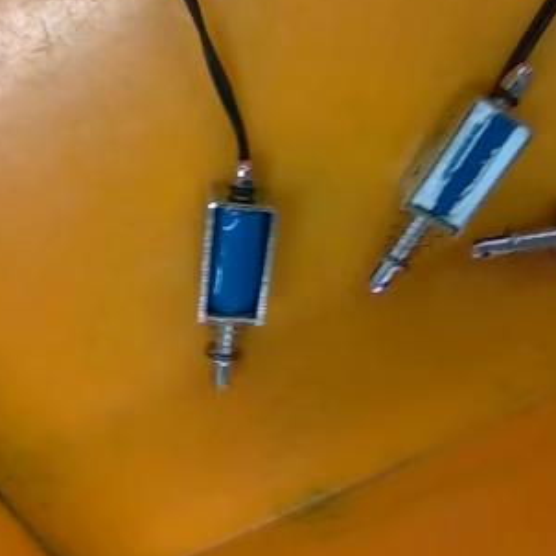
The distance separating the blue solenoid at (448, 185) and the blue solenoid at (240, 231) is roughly 48 mm.
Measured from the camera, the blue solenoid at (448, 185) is 162 mm away.
